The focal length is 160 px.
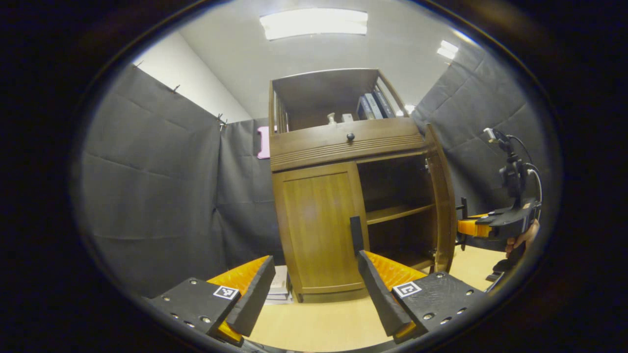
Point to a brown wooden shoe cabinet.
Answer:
[343,142]

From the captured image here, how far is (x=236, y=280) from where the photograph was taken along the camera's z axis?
7.5 centimetres

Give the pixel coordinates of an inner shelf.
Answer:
[397,212]

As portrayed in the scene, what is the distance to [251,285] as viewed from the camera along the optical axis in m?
0.075

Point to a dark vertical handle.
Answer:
(356, 234)
